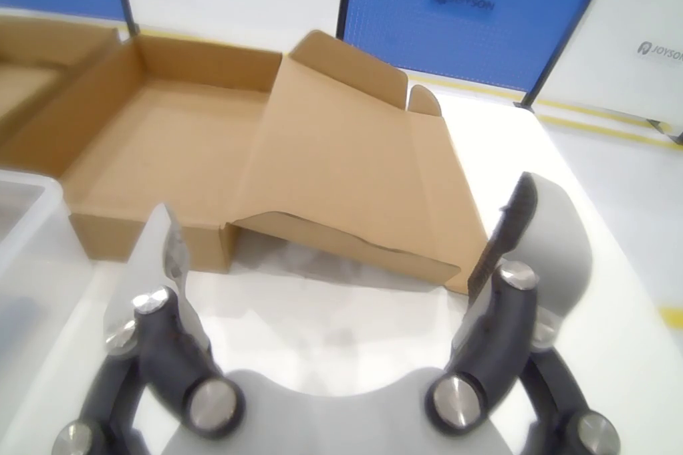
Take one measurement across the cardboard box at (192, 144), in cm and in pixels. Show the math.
Actual span: about 49.3 cm
Edge pixels: (19, 130), (461, 167)
Span in the image = sqrt((461 - 19)^2 + (167 - 130)^2) = 444 px
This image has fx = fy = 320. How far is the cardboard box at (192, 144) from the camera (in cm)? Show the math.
Depth = focal length * actual span / span in the image = 320 * 49.3 / 444 = 35.5 cm
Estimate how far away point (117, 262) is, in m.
0.278
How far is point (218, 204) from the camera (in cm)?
34.0
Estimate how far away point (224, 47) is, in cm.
45.8
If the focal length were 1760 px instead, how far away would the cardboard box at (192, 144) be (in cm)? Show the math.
Depth = focal length * actual span / span in the image = 1760 * 49.3 / 444 = 195.4 cm
